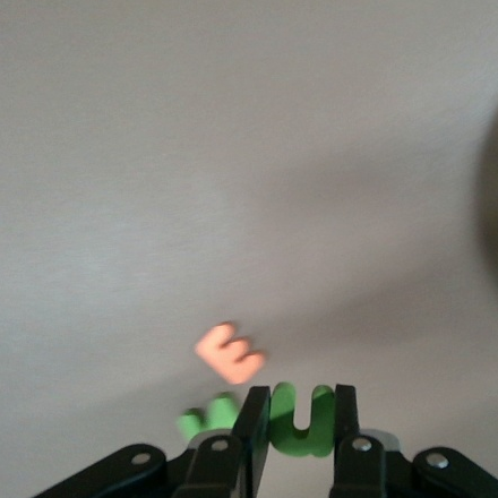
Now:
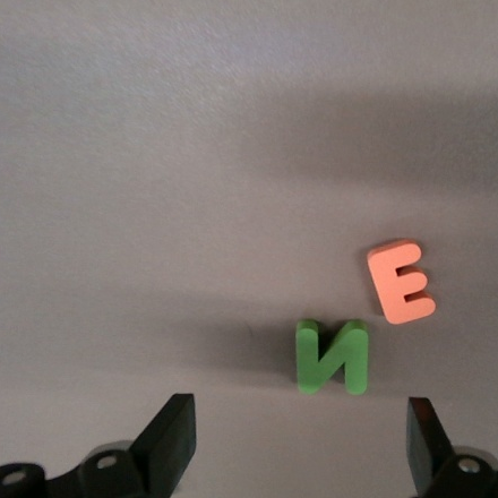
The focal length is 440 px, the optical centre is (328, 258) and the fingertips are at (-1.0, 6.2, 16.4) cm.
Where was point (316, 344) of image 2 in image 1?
[198, 422]
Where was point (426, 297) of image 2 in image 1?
[252, 355]
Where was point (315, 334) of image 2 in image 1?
[194, 416]
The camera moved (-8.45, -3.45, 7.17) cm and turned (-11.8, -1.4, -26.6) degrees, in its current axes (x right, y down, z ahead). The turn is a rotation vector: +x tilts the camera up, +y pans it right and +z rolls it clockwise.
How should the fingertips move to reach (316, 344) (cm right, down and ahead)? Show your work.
In image 1: (198, 422)
Lens distortion: small
Without the rotation = (198, 422) rotated by (11.8, 1.4, 26.6) degrees = (177, 259)
Shift in x = 177 − 316 = -139 px
Pixels from centre = 177 − 328 = -151 px
Depth = (focal length × move right − pixels from centre × move ahead) ÷ shift = (440 × (-8.45) − (-151) × 7.17) ÷ (-139) = (-3718 − (-1082.67)) ÷ (-139) = -2635.33 ÷ (-139) = 19.0 cm
Right of the camera = (x − centre x) × depth ÷ focal length = (316 − 328) × 19.0 ÷ 440 = -0.5 cm
Down from the camera = (y − centre y) × depth ÷ focal length = (344 − 258) × 19.0 ÷ 440 = 3.7 cm
Offset = (right, down, depth) − fingertips = (-0.5, 3.7, 19.0) − (-1.0, 6.2, 16.4) = (0.5, -2.5, 2.6) cm
Is that point where the fingertips would close? no
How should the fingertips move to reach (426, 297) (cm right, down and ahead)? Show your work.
In image 1: (252, 355)
Lens distortion: small
Without the rotation = (252, 355) rotated by (11.8, 1.4, 26.6) degrees = (250, 225)
Shift in x = 250 − 426 = -176 px
Pixels from centre = 250 − 328 = -78 px
Depth = (focal length × move right − pixels from centre × move ahead) ÷ shift = (440 × (-8.45) − (-78) × 7.17) ÷ (-176) = (-3718 − (-559.26)) ÷ (-176) = -3158.74 ÷ (-176) = 17.9 cm
Right of the camera = (x − centre x) × depth ÷ focal length = (426 − 328) × 17.9 ÷ 440 = 4.0 cm
Down from the camera = (y − centre y) × depth ÷ focal length = (297 − 258) × 17.9 ÷ 440 = 1.6 cm
Offset = (right, down, depth) − fingertips = (4.0, 1.6, 17.9) − (-1.0, 6.2, 16.4) = (5.0, -4.6, 1.5) cm
Is that point where the fingertips would close? no
